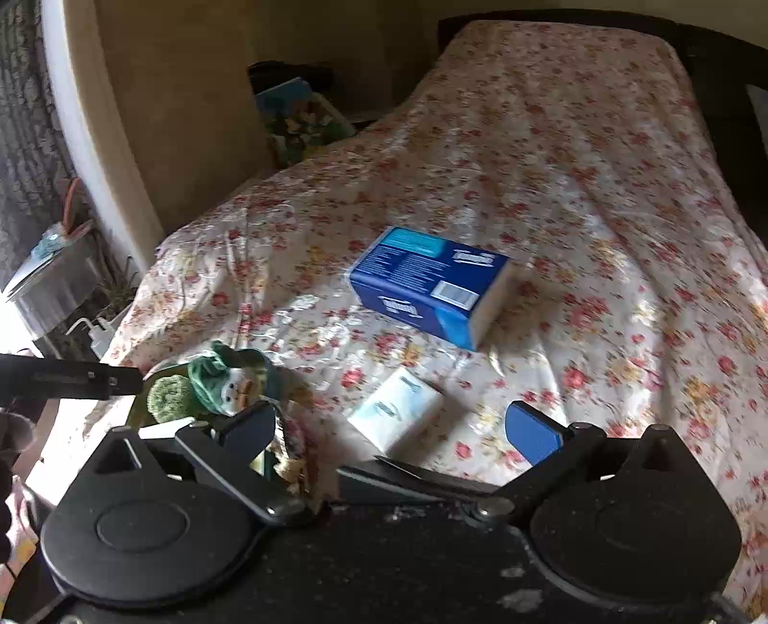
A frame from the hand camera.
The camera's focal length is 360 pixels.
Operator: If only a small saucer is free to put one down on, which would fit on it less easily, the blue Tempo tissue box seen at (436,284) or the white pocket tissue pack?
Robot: The blue Tempo tissue box.
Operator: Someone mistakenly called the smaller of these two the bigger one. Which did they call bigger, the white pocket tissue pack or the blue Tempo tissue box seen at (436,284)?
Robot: The white pocket tissue pack.
